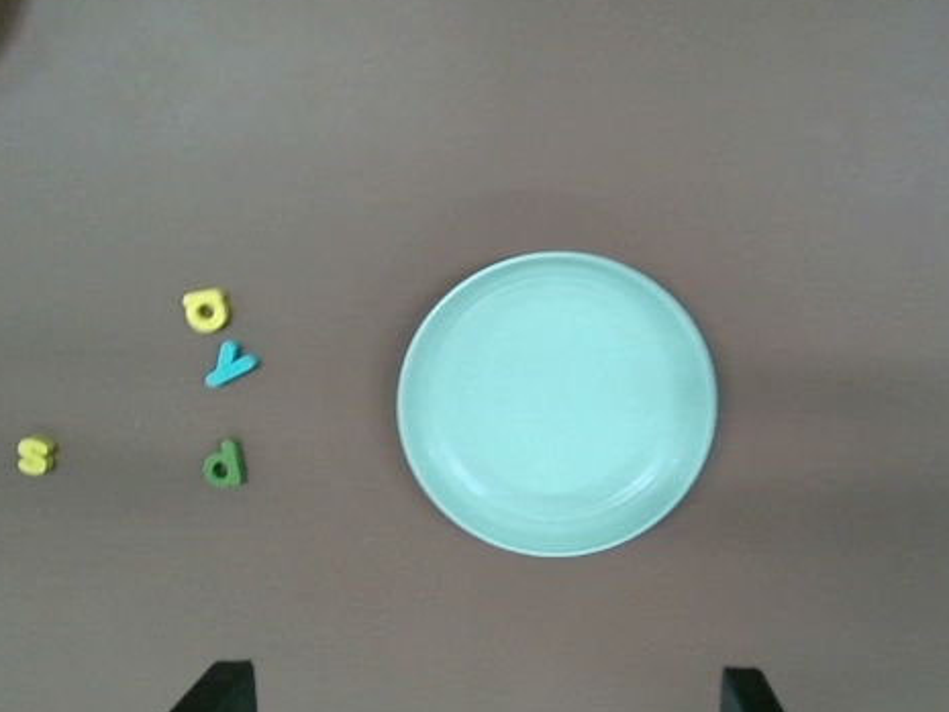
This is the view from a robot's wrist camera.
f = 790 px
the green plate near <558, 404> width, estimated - 20 cm
